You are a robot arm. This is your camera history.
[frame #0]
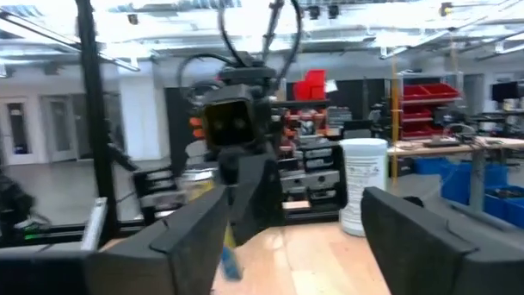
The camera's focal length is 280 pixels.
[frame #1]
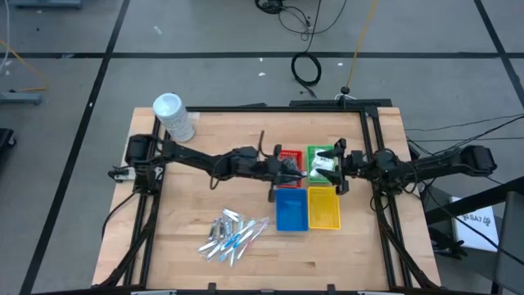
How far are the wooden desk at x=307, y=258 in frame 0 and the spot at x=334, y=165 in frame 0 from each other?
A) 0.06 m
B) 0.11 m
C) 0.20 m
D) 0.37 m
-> D
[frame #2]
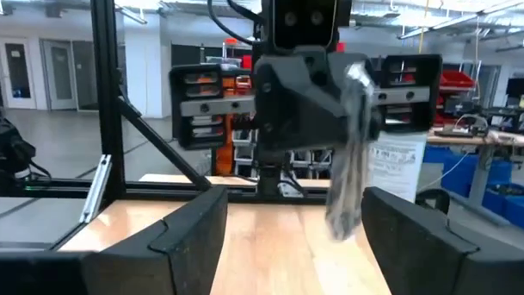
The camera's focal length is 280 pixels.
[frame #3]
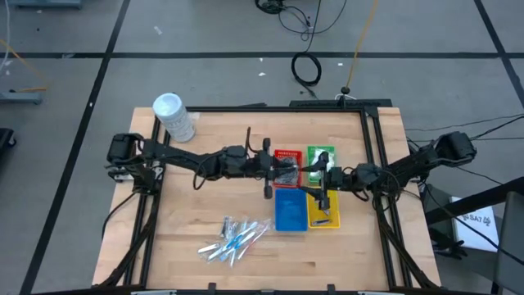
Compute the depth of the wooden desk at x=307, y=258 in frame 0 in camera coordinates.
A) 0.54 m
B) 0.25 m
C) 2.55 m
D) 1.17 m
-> A
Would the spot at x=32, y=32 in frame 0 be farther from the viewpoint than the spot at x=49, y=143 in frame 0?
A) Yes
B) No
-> B
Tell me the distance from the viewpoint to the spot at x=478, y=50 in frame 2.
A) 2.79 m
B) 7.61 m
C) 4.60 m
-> C
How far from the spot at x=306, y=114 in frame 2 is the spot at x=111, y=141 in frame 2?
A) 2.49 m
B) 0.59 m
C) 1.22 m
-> B
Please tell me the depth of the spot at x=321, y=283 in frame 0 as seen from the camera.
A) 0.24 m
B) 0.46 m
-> B
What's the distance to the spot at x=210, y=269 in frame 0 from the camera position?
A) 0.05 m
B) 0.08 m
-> B
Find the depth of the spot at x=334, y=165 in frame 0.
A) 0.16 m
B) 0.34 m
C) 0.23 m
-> C
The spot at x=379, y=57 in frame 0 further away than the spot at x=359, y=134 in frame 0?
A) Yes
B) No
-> A
